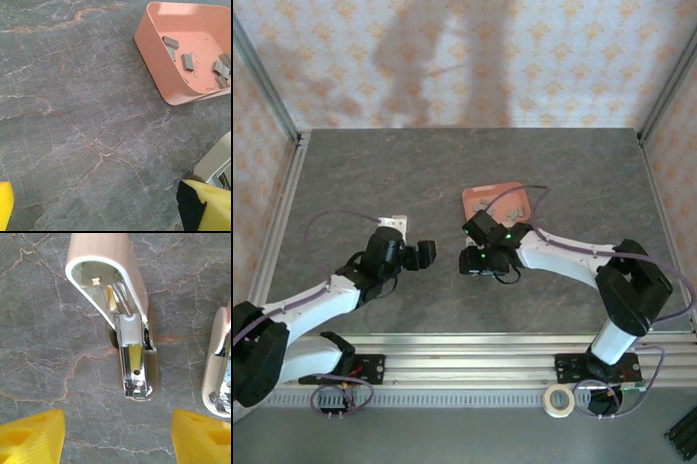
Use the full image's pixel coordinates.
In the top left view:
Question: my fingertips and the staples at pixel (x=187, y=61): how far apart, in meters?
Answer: 0.254 meters

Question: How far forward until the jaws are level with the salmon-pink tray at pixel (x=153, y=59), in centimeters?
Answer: 17.4 centimeters

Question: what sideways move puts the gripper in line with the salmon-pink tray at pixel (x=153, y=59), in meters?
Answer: right 0.071 meters

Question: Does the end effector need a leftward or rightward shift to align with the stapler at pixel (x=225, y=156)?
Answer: right

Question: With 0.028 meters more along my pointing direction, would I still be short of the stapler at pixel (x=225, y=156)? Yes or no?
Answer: yes

